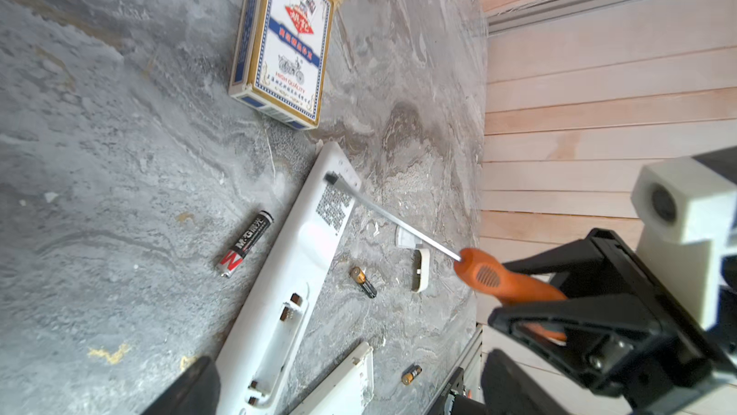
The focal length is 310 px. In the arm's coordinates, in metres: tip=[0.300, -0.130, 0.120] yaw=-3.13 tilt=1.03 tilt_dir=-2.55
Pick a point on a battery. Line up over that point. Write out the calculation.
Battery: pixel (235, 256)
Where the gripper would land: (172, 306)
Gap right in the image ≈ 0.030 m
Gap up in the image ≈ 0.021 m
Image right, in the arm's axes = (cos(yaw), sin(yaw)) = (cos(-3.13), sin(-3.13)) = (-1.000, -0.012)
Image up, in the arm's axes = (-sin(yaw), cos(yaw)) = (0.012, -1.000)
Move = gap right * image right + gap up * image up = 0.030 * (-1.000, -0.012) + 0.021 * (0.012, -1.000) = (-0.030, -0.021) m
New position = tip + move = (0.300, -0.130) + (-0.030, -0.021) = (0.270, -0.151) m
Length of the move = sqrt((-0.030)^2 + (-0.021)^2) = 0.037 m
Lined up already (within 0.02 m)? 0.037 >= 0.02, so no
